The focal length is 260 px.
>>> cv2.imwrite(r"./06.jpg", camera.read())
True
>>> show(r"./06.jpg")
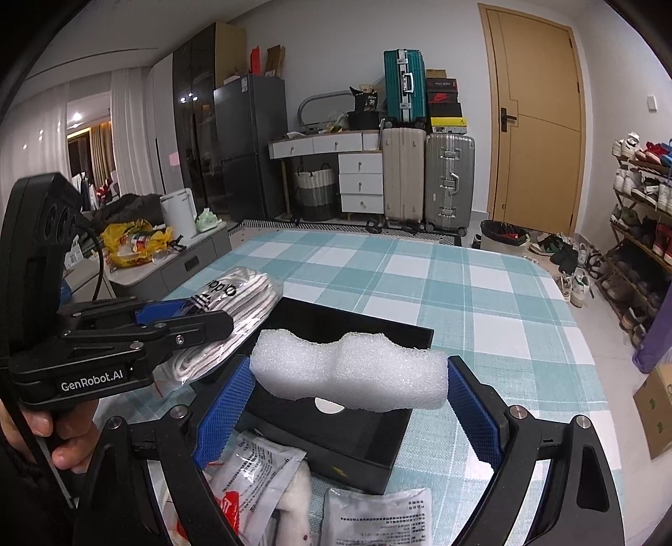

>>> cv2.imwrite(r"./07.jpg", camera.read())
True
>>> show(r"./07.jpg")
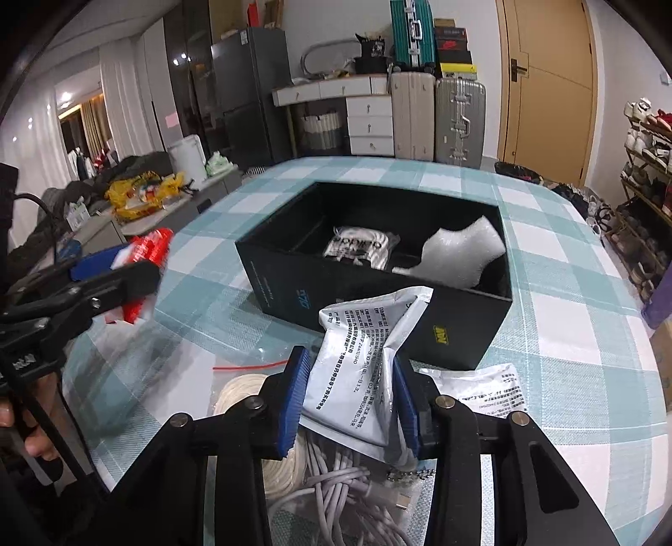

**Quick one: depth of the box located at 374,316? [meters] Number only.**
0.125

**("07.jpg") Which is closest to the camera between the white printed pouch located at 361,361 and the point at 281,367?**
white printed pouch located at 361,361

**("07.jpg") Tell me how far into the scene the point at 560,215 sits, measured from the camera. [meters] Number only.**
0.324

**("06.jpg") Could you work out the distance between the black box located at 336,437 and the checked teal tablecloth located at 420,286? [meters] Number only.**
0.266

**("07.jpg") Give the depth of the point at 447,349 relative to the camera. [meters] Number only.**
0.151

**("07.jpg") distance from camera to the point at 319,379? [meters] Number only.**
0.118

